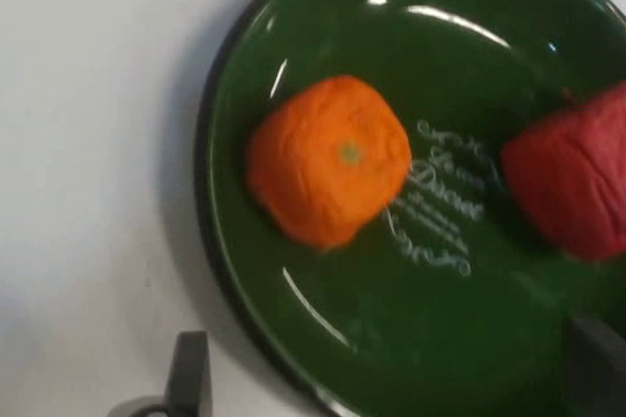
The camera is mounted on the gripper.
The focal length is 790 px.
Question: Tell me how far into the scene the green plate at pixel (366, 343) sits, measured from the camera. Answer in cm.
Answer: It's 33.4 cm away.

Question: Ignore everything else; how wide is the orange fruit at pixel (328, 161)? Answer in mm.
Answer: I'd estimate 64 mm.

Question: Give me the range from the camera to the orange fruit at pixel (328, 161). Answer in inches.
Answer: Looks like 11.8 in.

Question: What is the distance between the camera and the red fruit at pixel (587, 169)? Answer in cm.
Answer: I'd estimate 31.3 cm.

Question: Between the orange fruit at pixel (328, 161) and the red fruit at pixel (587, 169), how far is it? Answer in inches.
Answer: approx 4.1 in

